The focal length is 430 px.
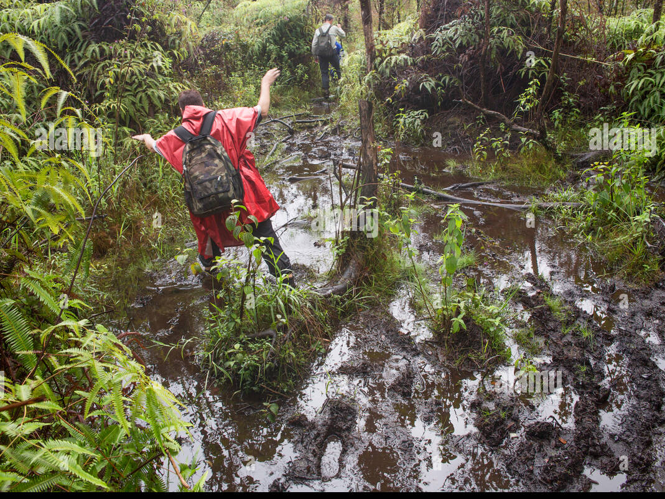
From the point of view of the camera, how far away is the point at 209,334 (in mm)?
3534

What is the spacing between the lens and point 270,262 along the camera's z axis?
379 cm

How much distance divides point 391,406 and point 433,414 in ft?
0.96

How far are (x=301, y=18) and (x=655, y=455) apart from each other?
12.4 meters

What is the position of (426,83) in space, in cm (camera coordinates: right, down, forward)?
(177, -311, 803)

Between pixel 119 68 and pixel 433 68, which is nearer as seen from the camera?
pixel 119 68

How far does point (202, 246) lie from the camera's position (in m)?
4.01

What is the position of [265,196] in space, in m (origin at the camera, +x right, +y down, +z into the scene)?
(-0.60, -0.47, 3.87)

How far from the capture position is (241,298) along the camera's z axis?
343 centimetres

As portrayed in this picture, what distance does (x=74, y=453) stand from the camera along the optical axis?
1499 millimetres

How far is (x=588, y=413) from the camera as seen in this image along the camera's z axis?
109 inches

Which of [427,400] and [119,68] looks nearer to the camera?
[427,400]

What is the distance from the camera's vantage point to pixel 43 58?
1746 mm

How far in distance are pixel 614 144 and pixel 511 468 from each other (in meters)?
5.68

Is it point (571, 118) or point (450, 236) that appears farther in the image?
point (571, 118)

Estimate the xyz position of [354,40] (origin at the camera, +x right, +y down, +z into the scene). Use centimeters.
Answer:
(71, -651, 1335)

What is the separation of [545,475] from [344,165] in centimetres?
321

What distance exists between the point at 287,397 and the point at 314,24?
11.6 m

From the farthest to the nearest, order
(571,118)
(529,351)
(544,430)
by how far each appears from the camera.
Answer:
(571,118), (529,351), (544,430)

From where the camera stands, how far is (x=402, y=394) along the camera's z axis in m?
3.08

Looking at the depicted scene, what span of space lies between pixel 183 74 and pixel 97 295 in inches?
174

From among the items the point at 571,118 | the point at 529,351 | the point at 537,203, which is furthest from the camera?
the point at 571,118

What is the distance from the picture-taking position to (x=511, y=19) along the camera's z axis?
764 cm
